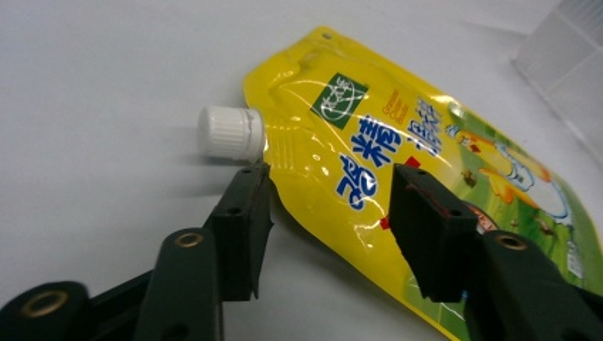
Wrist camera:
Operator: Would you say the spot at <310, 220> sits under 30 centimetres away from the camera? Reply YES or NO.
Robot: YES.
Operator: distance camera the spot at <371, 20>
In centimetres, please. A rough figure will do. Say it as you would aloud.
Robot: Twenty-five centimetres.
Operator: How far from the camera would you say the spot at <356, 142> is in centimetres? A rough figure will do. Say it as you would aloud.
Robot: Fifteen centimetres.
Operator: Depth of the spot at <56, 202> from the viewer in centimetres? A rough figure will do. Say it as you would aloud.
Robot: Eleven centimetres.
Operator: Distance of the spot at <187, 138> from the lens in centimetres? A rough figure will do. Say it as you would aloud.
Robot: Fourteen centimetres.
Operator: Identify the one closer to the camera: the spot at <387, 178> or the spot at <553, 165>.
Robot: The spot at <387, 178>.
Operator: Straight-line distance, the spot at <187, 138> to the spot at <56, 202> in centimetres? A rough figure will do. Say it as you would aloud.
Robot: Five centimetres.
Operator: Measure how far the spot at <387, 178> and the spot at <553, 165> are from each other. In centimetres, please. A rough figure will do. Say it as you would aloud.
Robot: Seventeen centimetres.
